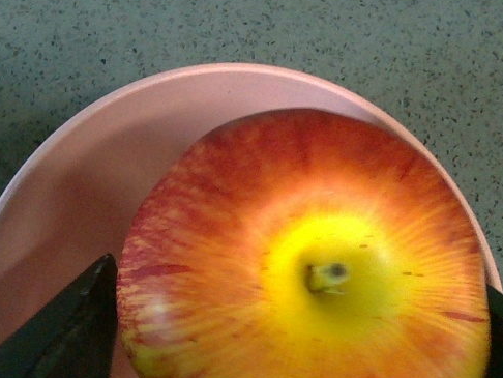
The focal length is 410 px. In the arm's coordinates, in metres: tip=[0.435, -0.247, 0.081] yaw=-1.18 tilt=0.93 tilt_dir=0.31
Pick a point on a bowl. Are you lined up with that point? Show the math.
Bowl: pixel (64, 213)
Going straight down, the gripper lands at: (264, 259)
Error right in the image ≈ -0.052 m
Error up in the image ≈ 0.013 m
Image right, in the arm's axes = (cos(yaw), sin(yaw)) = (cos(-1.18), sin(-1.18)) = (0.381, -0.925)
Image up, in the arm's axes = (-sin(yaw), cos(yaw)) = (0.925, 0.381)
Move = error right × image right + error up × image up = -0.052 × (0.381, -0.925) + 0.013 × (0.925, 0.381) = (-0.008, 0.053) m
Target = tip + move = (0.435, -0.247) + (-0.008, 0.053) = (0.427, -0.194) m
Distance to move = √((-0.008)² + 0.053²) = 0.054 m
Lined up (within 0.02 m)? 0.054 ≥ 0.02, so no
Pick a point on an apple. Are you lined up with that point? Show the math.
Apple: pixel (301, 269)
Going straight down, the gripper lands at: (264, 259)
Error right in the image ≈ 0.000 m
Error up in the image ≈ -0.008 m
Image right, in the arm's axes = (cos(yaw), sin(yaw)) = (cos(-1.18), sin(-1.18)) = (0.381, -0.925)
Image up, in the arm's axes = (-sin(yaw), cos(yaw)) = (0.925, 0.381)
Move = error right × image right + error up × image up = 0.000 × (0.381, -0.925) + (-0.008) × (0.925, 0.381) = (-0.007, -0.003) m
Target = tip + move = (0.435, -0.247) + (-0.007, -0.003) = (0.428, -0.250) m
Distance to move = √((-0.007)² + (-0.003)²) = 0.008 m
Lined up (within 0.02 m)? 0.008 < 0.02, so yes
